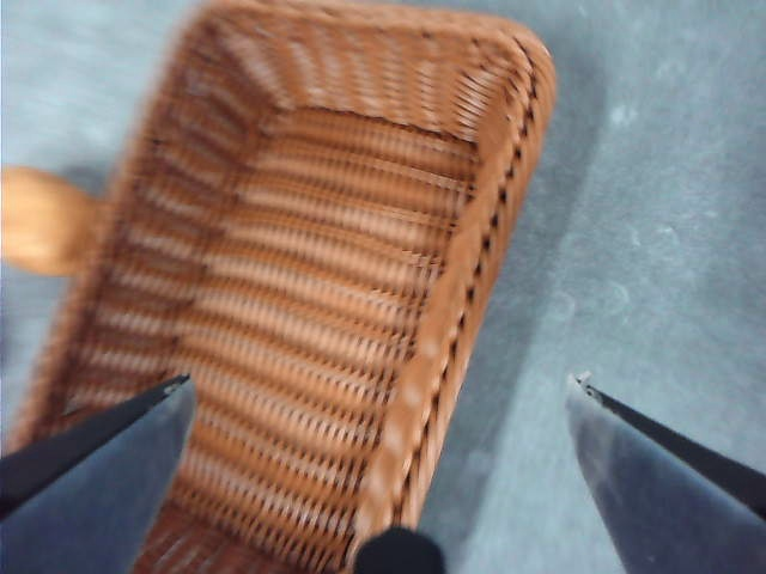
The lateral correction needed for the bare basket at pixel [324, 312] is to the left.
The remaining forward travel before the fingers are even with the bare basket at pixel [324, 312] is 13.7 centimetres.
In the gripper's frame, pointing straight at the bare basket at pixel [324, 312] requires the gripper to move down.
